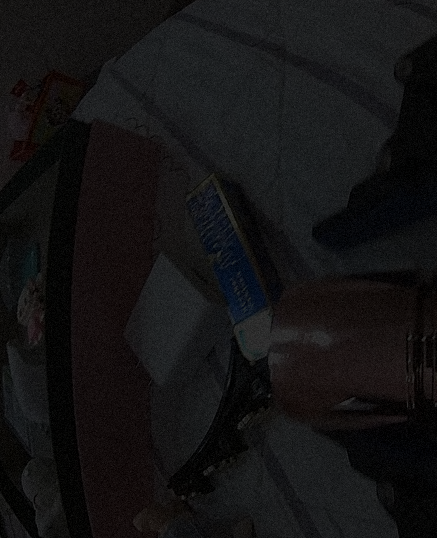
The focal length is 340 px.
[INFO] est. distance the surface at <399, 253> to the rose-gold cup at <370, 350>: 46 mm
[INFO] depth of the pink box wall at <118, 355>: 160 mm
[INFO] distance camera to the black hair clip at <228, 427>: 130 mm
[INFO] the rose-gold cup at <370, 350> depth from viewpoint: 72 mm
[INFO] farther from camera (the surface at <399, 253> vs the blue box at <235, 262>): the blue box at <235, 262>
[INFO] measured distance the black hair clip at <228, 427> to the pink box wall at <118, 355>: 66 mm
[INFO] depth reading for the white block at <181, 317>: 137 mm
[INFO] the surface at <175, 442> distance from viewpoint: 157 mm
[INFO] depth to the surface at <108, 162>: 164 mm
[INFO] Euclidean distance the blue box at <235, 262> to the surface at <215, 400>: 64 mm
